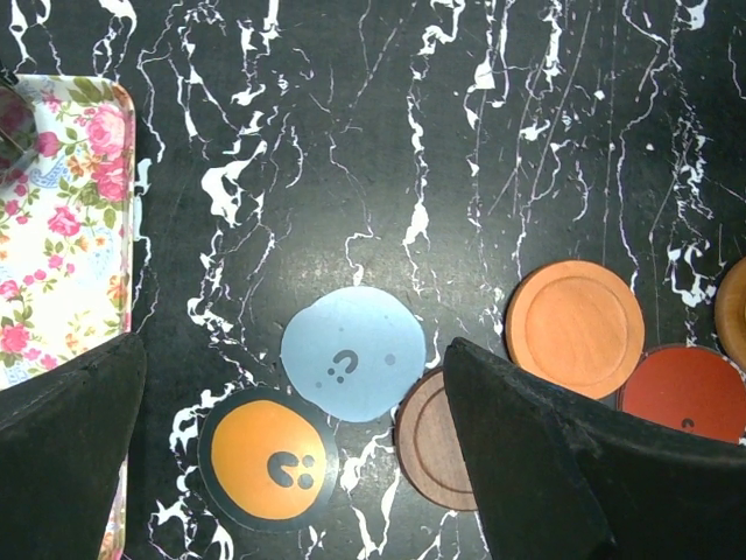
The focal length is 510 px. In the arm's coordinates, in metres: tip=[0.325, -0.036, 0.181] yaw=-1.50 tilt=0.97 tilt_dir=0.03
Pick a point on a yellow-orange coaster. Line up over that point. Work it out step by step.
Yellow-orange coaster: at (267, 454)
Going straight down, the gripper lands at: (279, 337)
Error right in the image ~ -0.007 m
Error up in the image ~ -0.072 m
Image right, in the arm's axes = (cos(yaw), sin(yaw)) = (cos(-1.50), sin(-1.50)) = (0.071, -0.997)
Image up, in the arm's axes = (-sin(yaw), cos(yaw)) = (0.997, 0.071)
Move = error right * image right + error up * image up = -0.007 * (0.071, -0.997) + (-0.072) * (0.997, 0.071) = (-0.072, 0.002) m
Goal = tip + move = (0.325, -0.036) + (-0.072, 0.002) = (0.253, -0.034) m
Length of the move = sqrt((-0.072)**2 + 0.002**2) = 0.072 m
Lined up to begin with (within 0.02 m)? 0.072 >= 0.02, so no
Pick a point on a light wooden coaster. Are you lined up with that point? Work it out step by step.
Light wooden coaster: at (428, 448)
Going straight down, the gripper lands at: (279, 337)
Error right in the image ~ 0.091 m
Error up in the image ~ -0.068 m
Image right, in the arm's axes = (cos(yaw), sin(yaw)) = (cos(-1.50), sin(-1.50)) = (0.071, -0.997)
Image up, in the arm's axes = (-sin(yaw), cos(yaw)) = (0.997, 0.071)
Move = error right * image right + error up * image up = 0.091 * (0.071, -0.997) + (-0.068) * (0.997, 0.071) = (-0.061, -0.096) m
Goal = tip + move = (0.325, -0.036) + (-0.061, -0.096) = (0.264, -0.132) m
Length of the move = sqrt((-0.061)**2 + (-0.096)**2) = 0.114 m
Lined up (within 0.02 m)? 0.114 >= 0.02, so no
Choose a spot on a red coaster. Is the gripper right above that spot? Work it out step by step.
Red coaster: at (685, 393)
Going straight down, the gripper lands at: (279, 337)
Error right in the image ~ 0.263 m
Error up in the image ~ -0.036 m
Image right, in the arm's axes = (cos(yaw), sin(yaw)) = (cos(-1.50), sin(-1.50)) = (0.071, -0.997)
Image up, in the arm's axes = (-sin(yaw), cos(yaw)) = (0.997, 0.071)
Move = error right * image right + error up * image up = 0.263 * (0.071, -0.997) + (-0.036) * (0.997, 0.071) = (-0.017, -0.265) m
Goal = tip + move = (0.325, -0.036) + (-0.017, -0.265) = (0.308, -0.301) m
Length of the move = sqrt((-0.017)**2 + (-0.265)**2) = 0.266 m
Lined up (within 0.02 m)? 0.266 >= 0.02, so no
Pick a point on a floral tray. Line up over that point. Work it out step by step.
Floral tray: at (33, 233)
Going straight down, the gripper lands at: (279, 337)
Error right in the image ~ -0.151 m
Error up in the image ~ 0.062 m
Image right, in the arm's axes = (cos(yaw), sin(yaw)) = (cos(-1.50), sin(-1.50)) = (0.071, -0.997)
Image up, in the arm's axes = (-sin(yaw), cos(yaw)) = (0.997, 0.071)
Move = error right * image right + error up * image up = -0.151 * (0.071, -0.997) + 0.062 * (0.997, 0.071) = (0.051, 0.155) m
Goal = tip + move = (0.325, -0.036) + (0.051, 0.155) = (0.376, 0.119) m
Length of the move = sqrt(0.051**2 + 0.155**2) = 0.163 m
Lined up to begin with (within 0.02 m)? 0.163 >= 0.02, so no
